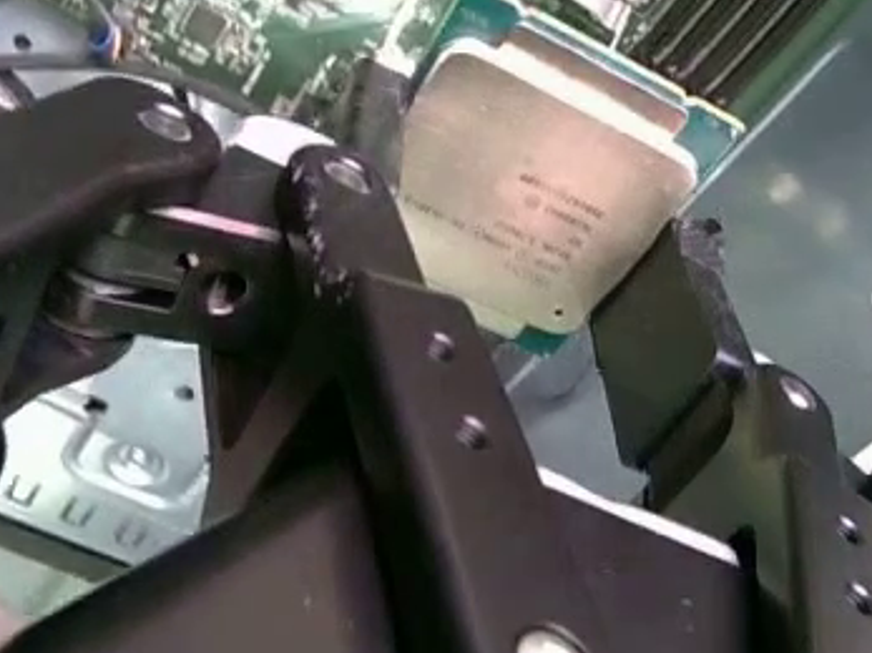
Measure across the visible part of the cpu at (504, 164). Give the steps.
Physical size ≈ 4.3 cm
Edges: (403, 109), (652, 245)
Apparent size = √((652 - 403)² + (245 - 109)²) = 284 px
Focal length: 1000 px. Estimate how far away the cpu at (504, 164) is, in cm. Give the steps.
Depth = focal length · physical size / apparent size = 1000 · 4.3 / 284 = 15.1 cm
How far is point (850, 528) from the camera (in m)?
0.097
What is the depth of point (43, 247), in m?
0.085
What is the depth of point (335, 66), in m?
0.320
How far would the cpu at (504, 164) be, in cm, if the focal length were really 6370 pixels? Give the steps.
Depth = focal length · physical size / apparent size = 6370 · 4.3 / 284 = 96.4 cm
